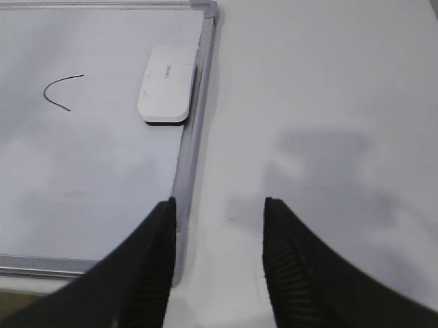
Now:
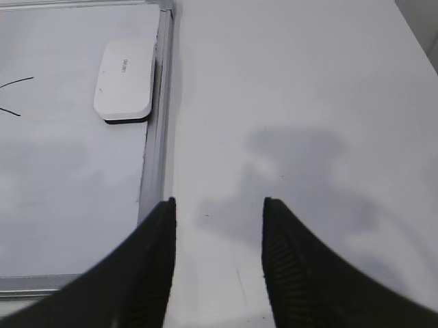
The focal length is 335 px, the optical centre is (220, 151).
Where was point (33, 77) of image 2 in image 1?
[83, 75]
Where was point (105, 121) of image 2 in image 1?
[146, 122]
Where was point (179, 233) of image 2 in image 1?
[205, 233]
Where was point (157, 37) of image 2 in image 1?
[199, 43]
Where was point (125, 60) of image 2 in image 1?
[169, 66]
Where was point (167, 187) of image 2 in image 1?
[197, 189]
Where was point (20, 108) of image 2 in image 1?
[71, 104]
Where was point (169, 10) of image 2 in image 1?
[212, 17]
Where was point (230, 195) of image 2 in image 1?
[256, 203]
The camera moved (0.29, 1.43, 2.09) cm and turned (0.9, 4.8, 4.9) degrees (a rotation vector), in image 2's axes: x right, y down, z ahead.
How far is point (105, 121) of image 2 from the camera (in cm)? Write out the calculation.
Same point in image 1: (146, 122)
Lens distortion: small
Corrected for the turn = (146, 122) rotated by (-0.9, -4.8, -4.9) degrees = (114, 134)
Shift in y = 134 − 121 = 13 px
Pixels from centre = 134 − 151 = -17 px
Depth = (focal length × move down − pixels from centre × move ahead) / shift = (335 × 1.43 − (-17) × 2.09) / 13 = (479.05 − (-35.53)) / 13 = 514.58 / 13 = 39.6 cm
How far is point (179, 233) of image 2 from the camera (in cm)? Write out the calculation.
Same point in image 1: (205, 233)
Lens distortion: small
Corrected for the turn = (205, 233) rotated by (-0.9, -4.8, -4.9) degrees = (184, 241)
Shift in y = 241 − 233 = 8 px, too small to triangulate
Depth ≈ 32.6 cm
